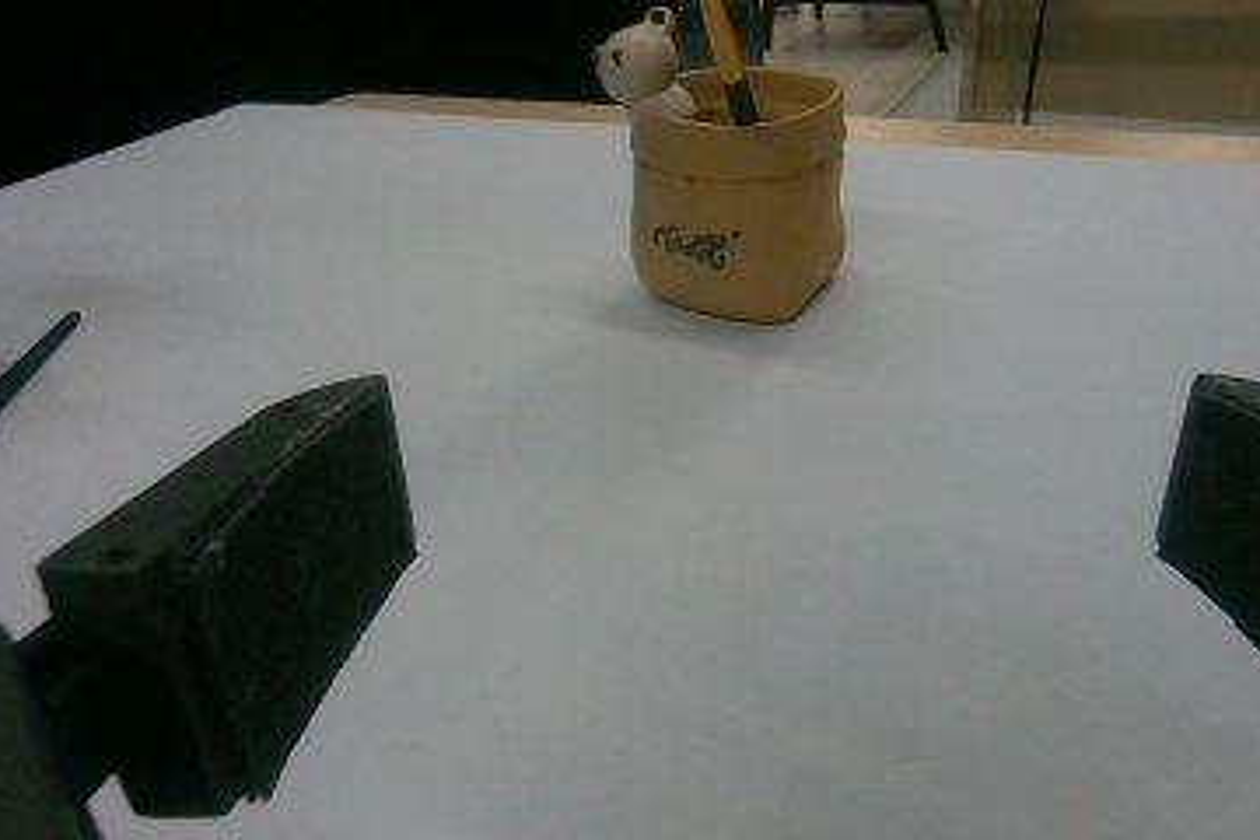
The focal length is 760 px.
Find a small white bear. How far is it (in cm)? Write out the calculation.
Pixel: (635, 61)
Opposite edges: (600, 77), (675, 60)
Span in the image = sqrt((675 - 600)**2 + (77 - 60)**2) = 77 px
Real span ~ 2.6 cm
Distance = focal length * real span / span in the image = 760 * 2.6 / 77 = 25.7 cm
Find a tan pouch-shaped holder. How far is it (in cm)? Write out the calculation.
Pixel: (740, 222)
Opposite edges: (635, 194), (838, 194)
Span in the image = 838 - 635 = 203 px
Real span ~ 7.5 cm
Distance = focal length * real span / span in the image = 760 * 7.5 / 203 = 28.1 cm
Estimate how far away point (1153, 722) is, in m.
0.154
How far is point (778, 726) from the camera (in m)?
0.163
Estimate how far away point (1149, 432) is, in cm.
22.2
